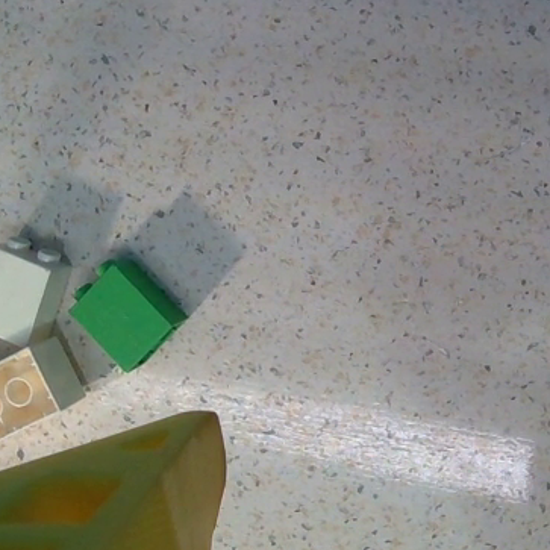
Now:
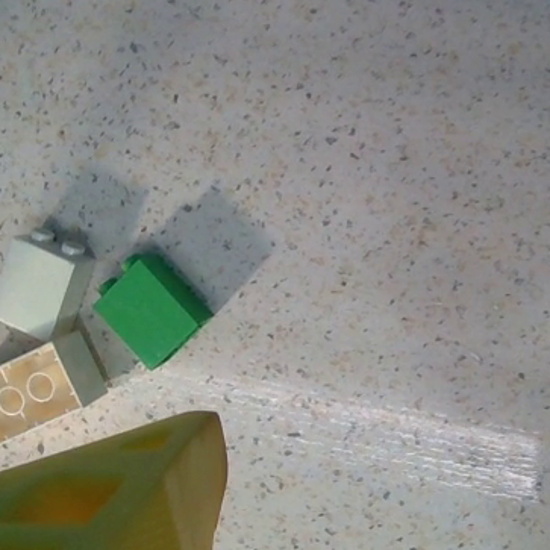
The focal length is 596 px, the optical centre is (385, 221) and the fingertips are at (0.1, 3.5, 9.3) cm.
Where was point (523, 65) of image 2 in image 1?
[480, 68]
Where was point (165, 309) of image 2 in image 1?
[140, 313]
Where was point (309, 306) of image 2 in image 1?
[281, 306]
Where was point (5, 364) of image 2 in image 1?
out of view
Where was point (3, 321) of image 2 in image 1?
out of view
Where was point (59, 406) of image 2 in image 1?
[37, 411]
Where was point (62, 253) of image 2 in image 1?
[38, 261]
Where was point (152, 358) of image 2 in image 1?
[128, 361]
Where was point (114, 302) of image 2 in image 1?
[89, 307]
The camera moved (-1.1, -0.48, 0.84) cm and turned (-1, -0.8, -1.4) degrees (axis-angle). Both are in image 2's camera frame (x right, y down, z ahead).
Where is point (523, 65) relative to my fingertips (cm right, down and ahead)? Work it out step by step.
Same point in image 1: (480, 68)
Lens distortion: small
With the camera's turn undone = (480, 68) rotated by (1, 0.8, 1.4) degrees = (493, 59)
Shift in x = 493 - 523 = -30 px
Pixels from centre = 493 - 385 = 108 px
Depth = (focal length · move right - pixels from centre · move ahead) / shift = (596 · (-1.1) - 108 · 0.84) / (-30) = (-655.6 - 90.72) / (-30) = -746.32 / (-30) = 24.9 cm
Right of the camera = (x - centre x) · depth / focal length = (523 - 385) · 24.9 / 596 = 5.8 cm
Down from the camera = (y - centre y) · depth / focal length = (65 - 221) · 24.9 / 596 = -6.5 cm
Offset = (right, down, depth) - fingertips = (5.8, -6.5, 24.9) - (0.1, 3.5, 9.3) = (5.7, -10.0, 15.6) cm
Between the fingers? no
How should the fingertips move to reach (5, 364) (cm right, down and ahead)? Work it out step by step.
Same point in image 1: out of view, so can't triangulate
Estimated depth ≈ 25.1 cm
Right of the camera ≈ -16.3 cm
Down from the camera ≈ 6.1 cm
Offset = (right, down, depth) - fingertips = (-16.3, 6.1, 25.1) - (0.1, 3.5, 9.3) = (-16.4, 2.6, 15.8) cm
Between the fingers? no
